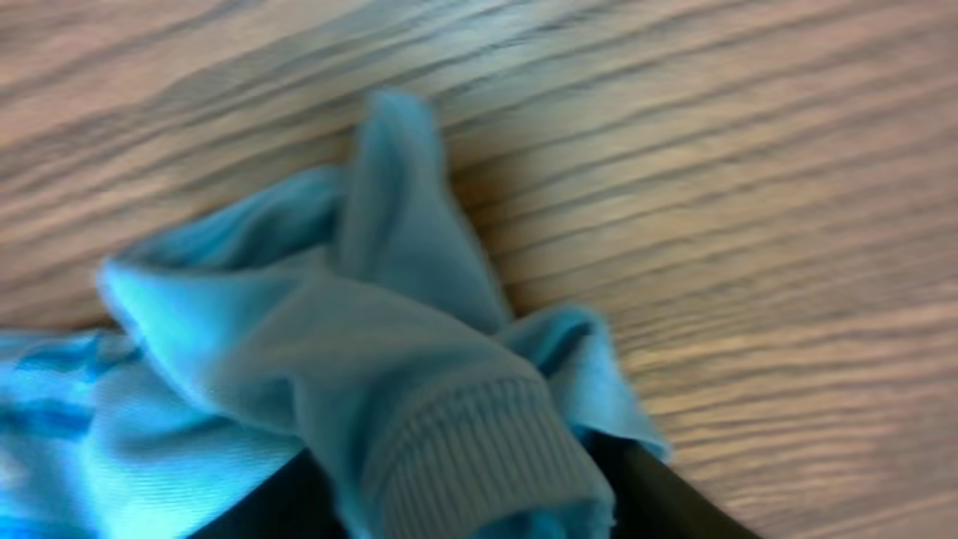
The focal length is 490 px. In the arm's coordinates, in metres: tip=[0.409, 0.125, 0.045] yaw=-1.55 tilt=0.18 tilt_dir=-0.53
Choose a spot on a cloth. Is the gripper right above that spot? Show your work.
Cloth: at (324, 336)
Spot straight below the gripper: (458, 340)
Error right in the picture ≈ -0.029 m
Error up in the picture ≈ 0.021 m
Picture right, in the arm's axes = (cos(yaw), sin(yaw)) = (cos(-1.55), sin(-1.55)) = (0.021, -1.000)
Picture up, in the arm's axes = (-sin(yaw), cos(yaw)) = (1.000, 0.021)
Move = error right · picture right + error up · picture up = -0.029 · (0.021, -1.000) + 0.021 · (1.000, 0.021) = (0.020, 0.029) m
New position = tip + move = (0.409, 0.125) + (0.020, 0.029) = (0.429, 0.154) m
Length of the move = √(0.020² + 0.029²) = 0.035 m
Lined up (within 0.02 m)? 0.035 ≥ 0.02, so no
